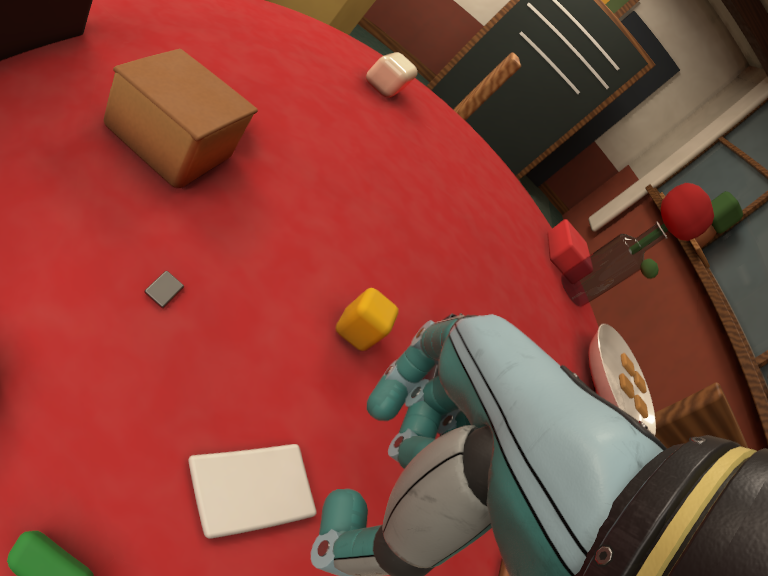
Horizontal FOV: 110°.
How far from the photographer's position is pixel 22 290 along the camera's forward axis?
0.689 ft

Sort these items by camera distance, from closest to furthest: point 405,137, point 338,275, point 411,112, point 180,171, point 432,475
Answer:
point 432,475 < point 180,171 < point 338,275 < point 405,137 < point 411,112

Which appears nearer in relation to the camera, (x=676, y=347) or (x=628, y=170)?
(x=676, y=347)

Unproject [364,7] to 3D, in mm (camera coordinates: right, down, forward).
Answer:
(-150, -2152, 2539)

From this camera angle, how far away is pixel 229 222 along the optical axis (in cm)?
37.3

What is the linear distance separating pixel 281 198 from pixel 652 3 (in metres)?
4.609

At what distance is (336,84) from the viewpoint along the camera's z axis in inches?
27.35

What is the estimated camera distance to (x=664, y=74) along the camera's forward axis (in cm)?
306.2

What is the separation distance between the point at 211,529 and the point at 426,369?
18.4 cm

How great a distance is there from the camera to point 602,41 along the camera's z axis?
266.7cm

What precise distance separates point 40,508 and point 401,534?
0.235 meters

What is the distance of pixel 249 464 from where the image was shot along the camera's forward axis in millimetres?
258

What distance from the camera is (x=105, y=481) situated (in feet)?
0.634

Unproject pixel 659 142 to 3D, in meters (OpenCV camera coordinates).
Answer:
(3.079, -1.626, 3.517)

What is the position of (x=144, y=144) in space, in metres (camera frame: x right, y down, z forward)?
(-0.232, -0.139, 0.322)

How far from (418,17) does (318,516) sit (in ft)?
14.977

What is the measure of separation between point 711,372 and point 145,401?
8.122 ft

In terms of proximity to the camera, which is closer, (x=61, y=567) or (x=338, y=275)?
(x=61, y=567)

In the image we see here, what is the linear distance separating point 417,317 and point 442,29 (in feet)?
13.957

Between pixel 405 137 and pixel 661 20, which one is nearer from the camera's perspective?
pixel 405 137

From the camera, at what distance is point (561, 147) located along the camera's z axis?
3976mm

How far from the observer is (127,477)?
20.5 cm

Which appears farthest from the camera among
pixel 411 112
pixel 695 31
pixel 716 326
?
pixel 695 31
